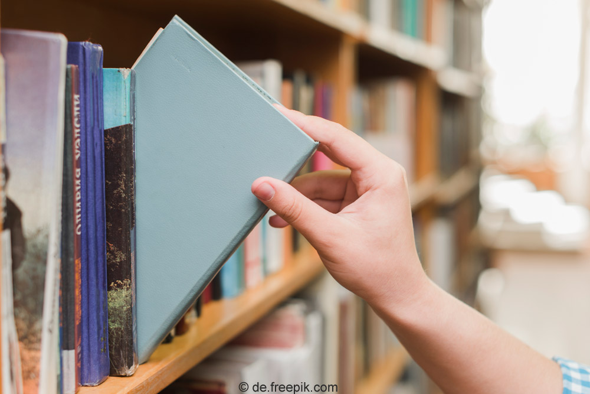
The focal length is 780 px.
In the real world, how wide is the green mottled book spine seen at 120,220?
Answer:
1.7 cm
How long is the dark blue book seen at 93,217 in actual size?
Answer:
21.4 cm
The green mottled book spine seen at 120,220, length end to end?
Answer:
19.6 cm
